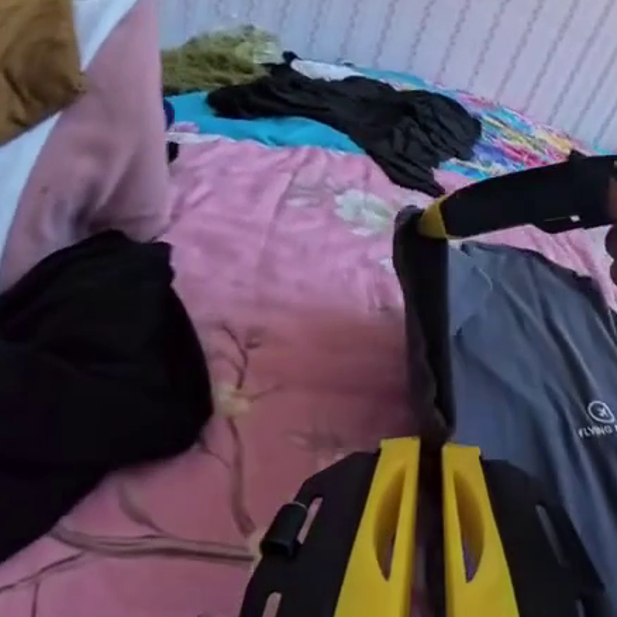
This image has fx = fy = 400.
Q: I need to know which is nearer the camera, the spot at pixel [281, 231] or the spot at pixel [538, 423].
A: spot at pixel [538, 423]
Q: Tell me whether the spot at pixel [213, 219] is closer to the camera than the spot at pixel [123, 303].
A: no
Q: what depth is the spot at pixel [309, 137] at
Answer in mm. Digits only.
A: 691
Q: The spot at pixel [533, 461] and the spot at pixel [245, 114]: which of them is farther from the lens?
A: spot at pixel [245, 114]
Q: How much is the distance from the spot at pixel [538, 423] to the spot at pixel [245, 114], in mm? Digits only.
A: 731
